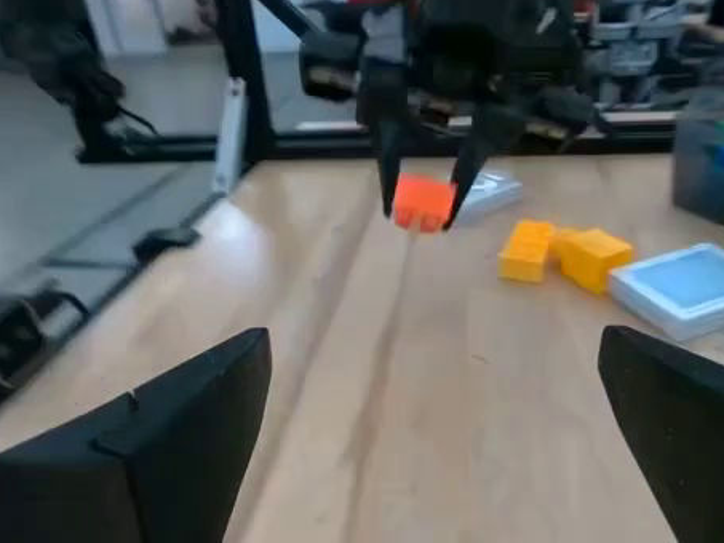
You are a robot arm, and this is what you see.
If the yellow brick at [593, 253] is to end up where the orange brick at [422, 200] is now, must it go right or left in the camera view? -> Left.
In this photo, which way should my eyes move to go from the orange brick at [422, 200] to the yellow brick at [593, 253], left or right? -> Right.
